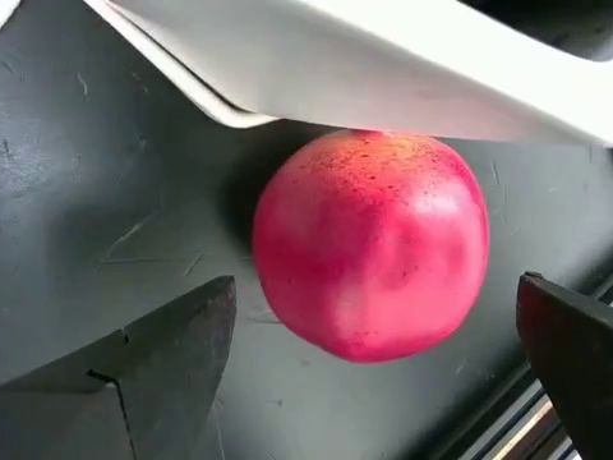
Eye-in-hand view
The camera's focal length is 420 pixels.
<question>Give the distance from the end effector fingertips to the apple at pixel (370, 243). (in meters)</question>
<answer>0.016 meters</answer>
